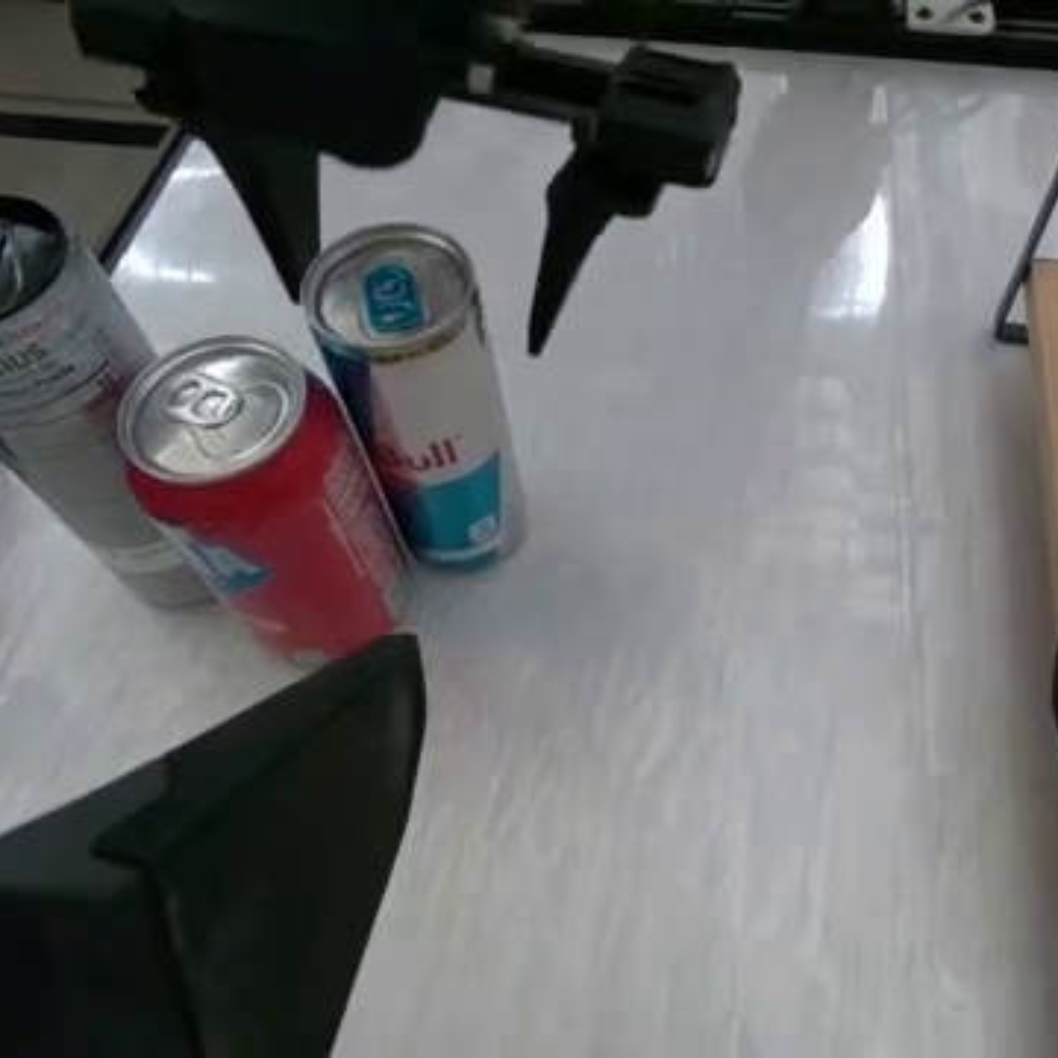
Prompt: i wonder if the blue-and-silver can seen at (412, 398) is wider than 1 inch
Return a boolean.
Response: True

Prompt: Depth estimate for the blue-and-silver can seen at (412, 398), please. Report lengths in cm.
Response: 28.9 centimeters

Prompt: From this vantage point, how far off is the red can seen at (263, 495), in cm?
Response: 26.5 centimeters

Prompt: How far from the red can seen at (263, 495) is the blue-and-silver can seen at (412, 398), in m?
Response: 0.053 meters

